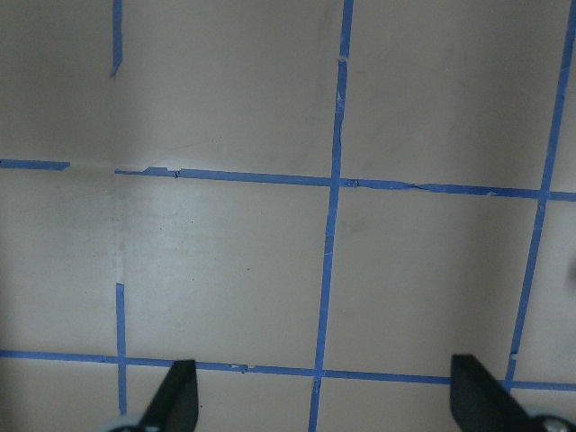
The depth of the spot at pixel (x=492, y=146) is 46.8 cm.
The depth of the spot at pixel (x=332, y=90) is 45.8 cm.
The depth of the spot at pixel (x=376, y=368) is 52.4 cm.
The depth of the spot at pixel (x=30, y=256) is 50.1 cm.
